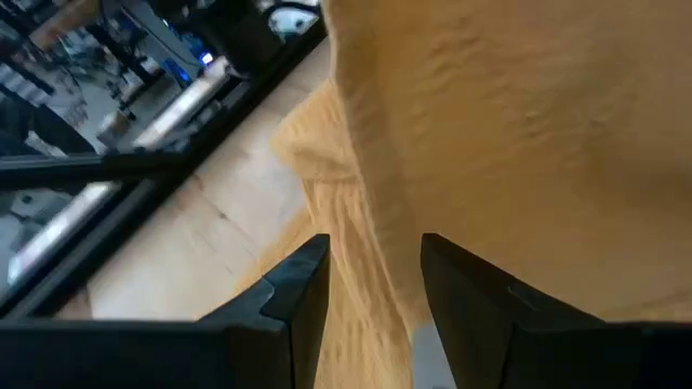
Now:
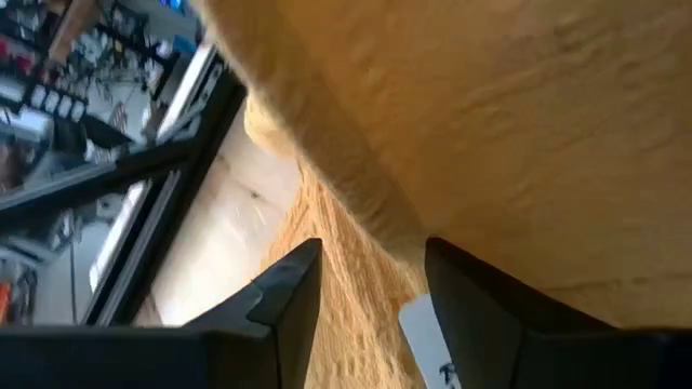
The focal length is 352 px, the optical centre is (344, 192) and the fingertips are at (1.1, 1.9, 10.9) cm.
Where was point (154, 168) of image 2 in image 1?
[127, 171]
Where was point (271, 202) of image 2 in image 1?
[237, 225]
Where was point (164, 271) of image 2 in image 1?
[108, 269]
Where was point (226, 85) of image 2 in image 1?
[221, 119]
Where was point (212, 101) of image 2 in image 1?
[205, 129]
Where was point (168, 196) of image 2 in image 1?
[136, 199]
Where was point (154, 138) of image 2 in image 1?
[134, 145]
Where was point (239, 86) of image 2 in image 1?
[232, 122]
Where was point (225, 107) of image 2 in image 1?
[213, 136]
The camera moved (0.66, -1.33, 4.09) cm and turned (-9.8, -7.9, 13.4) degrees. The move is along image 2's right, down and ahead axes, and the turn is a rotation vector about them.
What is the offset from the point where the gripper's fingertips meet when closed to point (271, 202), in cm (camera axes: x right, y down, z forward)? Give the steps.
In image 1: (237, 225)
Lens distortion: small
With the camera's turn undone = (237, 225) rotated by (9.8, 7.9, -13.4) degrees = (292, 183)
Parallax in x = 292 - 271 = 21 px
Pixels from centre = 292 - 344 = -52 px
Depth = (focal length * move right - pixels from centre * move ahead) / parallax = (352 * 0.66 - (-52) * 4.09) / 21 = (232.32 - (-212.68)) / 21 = 445 / 21 = 21.2 cm
Right of the camera = (x - centre x) * depth / focal length = (271 - 344) * 21.2 / 352 = -4.4 cm
Down from the camera = (y - centre y) * depth / focal length = (202 - 192) * 21.2 / 352 = 0.6 cm
Offset = (right, down, depth) - fingertips = (-4.4, 0.6, 21.2) - (1.1, 1.9, 10.9) = (-5.5, -1.3, 10.3) cm
Would closing now pinch that exact spot? no
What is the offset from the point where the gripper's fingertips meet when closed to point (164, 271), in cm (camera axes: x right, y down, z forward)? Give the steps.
In image 1: (108, 269)
Lens distortion: small
With the camera's turn undone = (108, 269) rotated by (9.8, 7.9, -13.4) degrees = (193, 246)
Parallax in x = 193 - 164 = 29 px
Pixels from centre = 193 - 344 = -151 px
Depth = (focal length * move right - pixels from centre * move ahead) / parallax = (352 * 0.66 - (-151) * 4.09) / 29 = (232.32 - (-617.59)) / 29 = 849.91 / 29 = 29.3 cm
Right of the camera: about -15.1 cm
Down from the camera: about 6.7 cm
Offset = (right, down, depth) - fingertips = (-15.1, 6.7, 29.3) - (1.1, 1.9, 10.9) = (-16.2, 4.8, 18.4) cm
Would closing now pinch that exact spot? no
